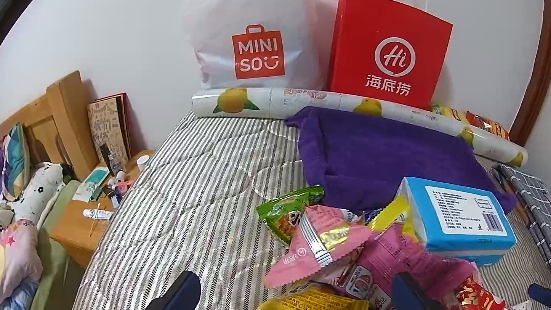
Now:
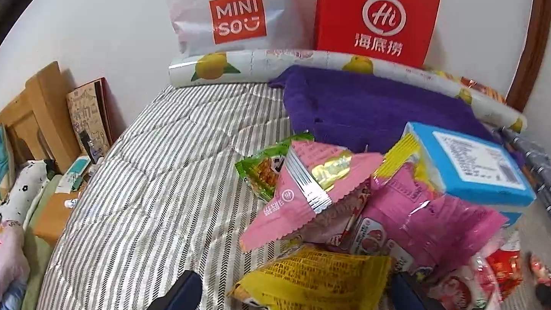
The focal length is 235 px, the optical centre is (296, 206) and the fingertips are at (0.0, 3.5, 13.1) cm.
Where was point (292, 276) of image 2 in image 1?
[301, 307]
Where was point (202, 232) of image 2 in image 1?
[228, 265]
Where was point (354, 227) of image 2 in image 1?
[350, 271]
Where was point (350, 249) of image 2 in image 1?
[346, 287]
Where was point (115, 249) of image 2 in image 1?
[152, 274]
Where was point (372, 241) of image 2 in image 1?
[362, 283]
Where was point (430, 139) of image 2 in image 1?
[421, 194]
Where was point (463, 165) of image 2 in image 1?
[448, 219]
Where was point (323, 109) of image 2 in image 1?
[333, 153]
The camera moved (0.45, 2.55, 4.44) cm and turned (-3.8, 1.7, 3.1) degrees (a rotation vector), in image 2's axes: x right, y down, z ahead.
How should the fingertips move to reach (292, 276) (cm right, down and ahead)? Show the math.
Same point in image 1: (301, 307)
Lens distortion: too large to triangulate
Depth ≈ 11.5 cm
Right of the camera = (x − centre x) × depth ÷ focal length = (292 − 296) × 11.5 ÷ 235 = -0.2 cm
Down from the camera = (y − centre y) × depth ÷ focal length = (276 − 206) × 11.5 ÷ 235 = 3.4 cm
From the fingertips = (right, down, depth) − fingertips = (-0.2, 3.4, 11.5) − (0.0, 3.5, 13.1) = (-0.2, -0.1, -1.6) cm
Would closing now pinch that exact spot? yes
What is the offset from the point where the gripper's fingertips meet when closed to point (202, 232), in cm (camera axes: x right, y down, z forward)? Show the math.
Same point in image 1: (228, 265)
Lens distortion: too large to triangulate
Depth ≈ 16.9 cm
Right of the camera ≈ -7.2 cm
Down from the camera ≈ 2.0 cm
From the fingertips = (right, down, depth) − fingertips = (-7.2, 2.0, 16.9) − (0.0, 3.5, 13.1) = (-7.2, -1.5, 3.8) cm
Would closing now pinch that exact spot? no
